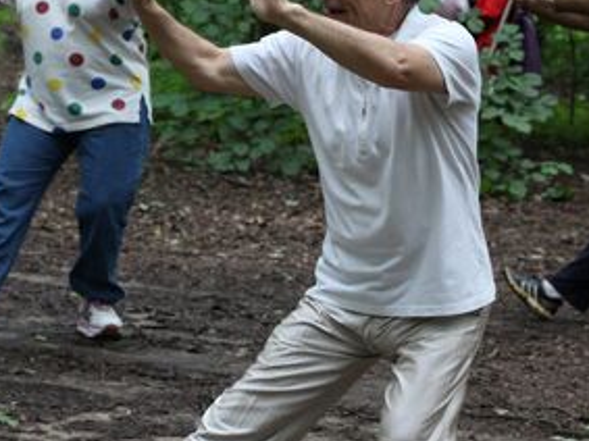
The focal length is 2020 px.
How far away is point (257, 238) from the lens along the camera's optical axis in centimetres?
1258

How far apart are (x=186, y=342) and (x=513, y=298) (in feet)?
8.41

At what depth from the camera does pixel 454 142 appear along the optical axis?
5.18 meters

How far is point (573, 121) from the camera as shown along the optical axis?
18.1 meters

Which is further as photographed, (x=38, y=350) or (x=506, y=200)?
(x=506, y=200)

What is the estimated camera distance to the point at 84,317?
351 inches

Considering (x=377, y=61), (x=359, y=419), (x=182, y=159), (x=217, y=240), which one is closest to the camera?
(x=377, y=61)

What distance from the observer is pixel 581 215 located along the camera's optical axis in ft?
46.3

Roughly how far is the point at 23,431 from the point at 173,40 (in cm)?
227

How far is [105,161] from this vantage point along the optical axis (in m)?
8.39

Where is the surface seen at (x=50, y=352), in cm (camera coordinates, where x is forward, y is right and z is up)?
(862, -104, -57)

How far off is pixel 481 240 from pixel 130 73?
3357 millimetres

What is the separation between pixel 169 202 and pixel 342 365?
8159mm

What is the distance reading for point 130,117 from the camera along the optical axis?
839 centimetres

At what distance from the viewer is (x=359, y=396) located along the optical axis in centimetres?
829

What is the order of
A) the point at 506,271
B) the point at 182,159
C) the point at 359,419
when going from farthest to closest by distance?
1. the point at 182,159
2. the point at 506,271
3. the point at 359,419

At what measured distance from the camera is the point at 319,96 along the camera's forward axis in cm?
524

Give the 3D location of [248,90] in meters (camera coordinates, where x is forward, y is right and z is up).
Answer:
(5.44, -0.12, 0.35)

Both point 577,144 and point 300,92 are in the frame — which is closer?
point 300,92

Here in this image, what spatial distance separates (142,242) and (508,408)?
436 centimetres

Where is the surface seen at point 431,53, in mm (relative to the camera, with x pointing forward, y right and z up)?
(4969, 336, 410)

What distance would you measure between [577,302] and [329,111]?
527 centimetres
